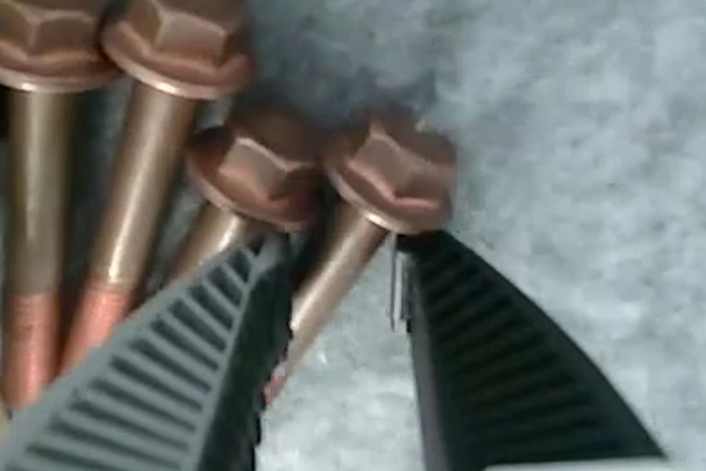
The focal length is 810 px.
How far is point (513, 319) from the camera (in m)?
0.100
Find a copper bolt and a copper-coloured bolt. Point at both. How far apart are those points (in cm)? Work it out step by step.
Copper bolt: pixel (34, 38), depth ~ 10.7 cm
Copper-coloured bolt: pixel (253, 165), depth ~ 11.3 cm
Difference in the image plane ~ 3.3 cm
Depth difference = 11.3 - 10.7 = 0.6 cm
Total distance = sqrt(difference in the image plane**2 + depth difference**2) = sqrt(3.3**2 + 0.6**2) = 3.4 cm
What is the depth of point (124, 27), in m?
0.108
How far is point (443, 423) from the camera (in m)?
0.088
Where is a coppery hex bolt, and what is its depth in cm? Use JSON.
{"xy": [389, 169], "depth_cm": 11.2}
